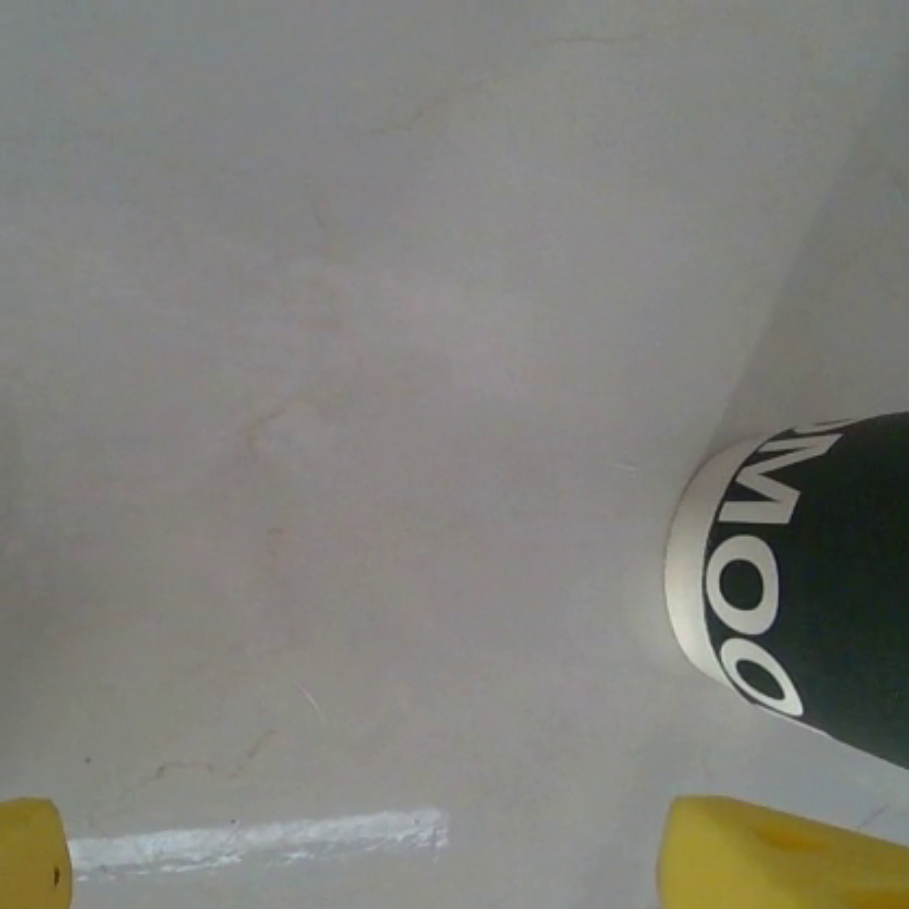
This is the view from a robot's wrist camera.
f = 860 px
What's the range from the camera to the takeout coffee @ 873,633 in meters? 0.140 m
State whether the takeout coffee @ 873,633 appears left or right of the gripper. right
